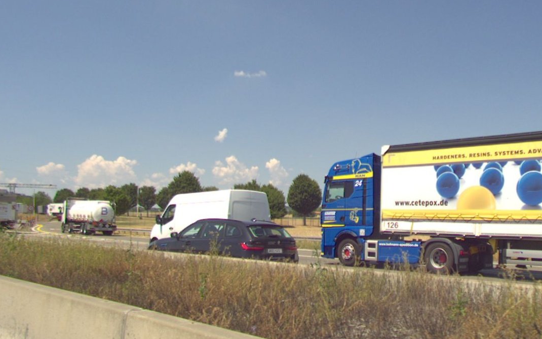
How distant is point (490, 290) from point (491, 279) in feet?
8.86

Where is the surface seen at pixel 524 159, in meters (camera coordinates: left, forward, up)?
(-6.81, 12.88, 0.28)

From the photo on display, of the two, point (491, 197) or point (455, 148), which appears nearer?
point (491, 197)

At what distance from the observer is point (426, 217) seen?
48.9 ft

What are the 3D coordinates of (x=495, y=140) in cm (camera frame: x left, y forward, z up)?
(-628, 1355, 82)

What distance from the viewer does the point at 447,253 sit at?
14500 mm

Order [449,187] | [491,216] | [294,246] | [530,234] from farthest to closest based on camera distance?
[449,187]
[491,216]
[530,234]
[294,246]

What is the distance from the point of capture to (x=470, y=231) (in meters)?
14.0

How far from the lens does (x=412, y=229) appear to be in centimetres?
1535

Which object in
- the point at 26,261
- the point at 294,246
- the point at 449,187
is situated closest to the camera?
the point at 26,261

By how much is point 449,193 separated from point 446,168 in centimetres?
72

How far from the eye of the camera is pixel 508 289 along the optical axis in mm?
11007

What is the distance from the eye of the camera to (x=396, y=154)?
55.9 ft

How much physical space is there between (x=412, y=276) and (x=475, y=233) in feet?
7.13

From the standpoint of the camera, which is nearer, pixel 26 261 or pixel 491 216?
pixel 26 261

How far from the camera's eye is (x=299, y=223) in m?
11.0

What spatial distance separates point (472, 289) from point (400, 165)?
18.7 ft

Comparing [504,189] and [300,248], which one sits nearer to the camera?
[300,248]

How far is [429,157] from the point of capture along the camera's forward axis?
49.5ft

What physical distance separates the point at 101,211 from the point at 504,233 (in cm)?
4399

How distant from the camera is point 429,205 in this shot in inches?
587

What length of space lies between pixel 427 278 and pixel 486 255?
1.79 meters

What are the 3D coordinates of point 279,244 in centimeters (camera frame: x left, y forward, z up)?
(-19, 1016, -147)
